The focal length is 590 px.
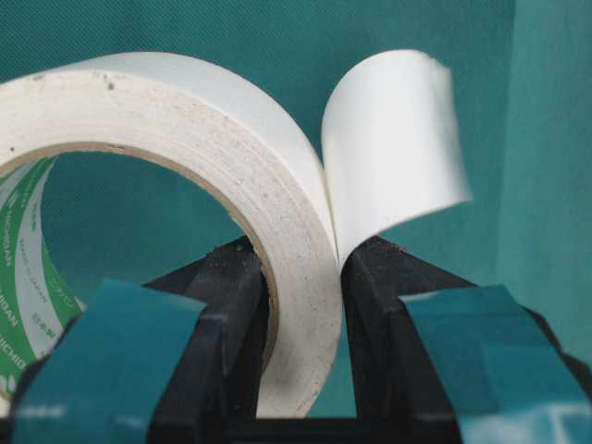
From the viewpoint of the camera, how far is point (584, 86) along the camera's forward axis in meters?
0.258

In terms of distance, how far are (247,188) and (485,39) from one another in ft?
0.589

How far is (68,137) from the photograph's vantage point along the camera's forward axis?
0.377ft

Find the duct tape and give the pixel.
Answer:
(186,139)

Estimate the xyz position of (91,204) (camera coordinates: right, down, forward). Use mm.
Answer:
(-90, -6, 271)

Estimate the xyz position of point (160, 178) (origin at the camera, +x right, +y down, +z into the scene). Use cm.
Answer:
(-5.7, -1.8, 26.8)

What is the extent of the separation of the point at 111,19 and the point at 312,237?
0.577ft

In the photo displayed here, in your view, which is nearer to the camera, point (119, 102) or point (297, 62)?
point (119, 102)

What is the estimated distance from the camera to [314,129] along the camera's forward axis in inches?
10.36

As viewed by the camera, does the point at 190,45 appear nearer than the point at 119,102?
No

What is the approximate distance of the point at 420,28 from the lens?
0.828 ft

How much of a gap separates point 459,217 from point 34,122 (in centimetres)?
20.6

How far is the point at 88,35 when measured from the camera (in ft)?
0.829

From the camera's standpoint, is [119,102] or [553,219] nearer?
[119,102]

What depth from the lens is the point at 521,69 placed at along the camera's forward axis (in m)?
0.257

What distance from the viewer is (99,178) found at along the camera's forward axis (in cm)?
26.8

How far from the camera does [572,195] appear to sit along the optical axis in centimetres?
27.0

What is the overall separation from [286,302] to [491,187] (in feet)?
0.562
